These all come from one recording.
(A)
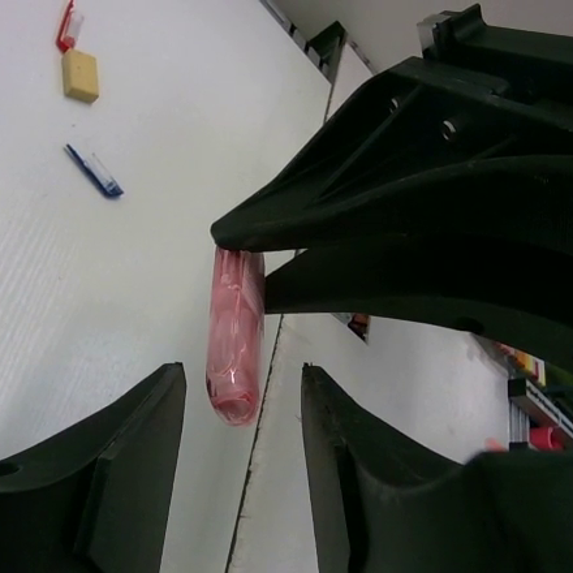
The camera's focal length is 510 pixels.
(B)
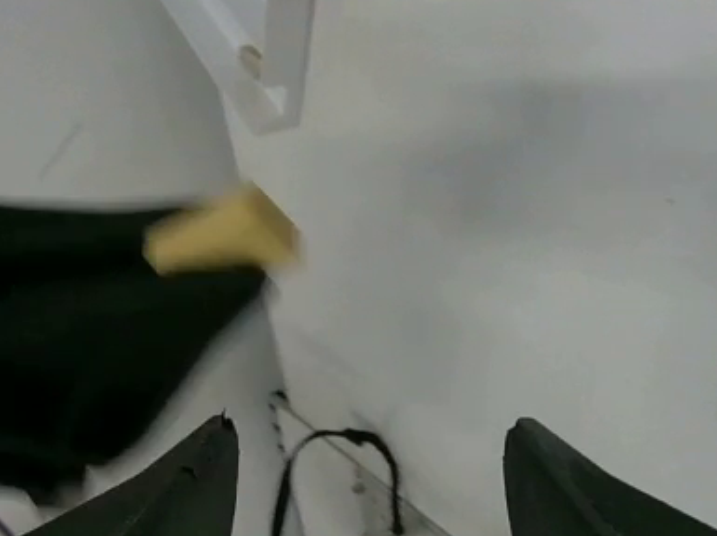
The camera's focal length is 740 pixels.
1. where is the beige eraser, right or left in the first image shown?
Left
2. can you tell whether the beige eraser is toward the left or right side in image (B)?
Left
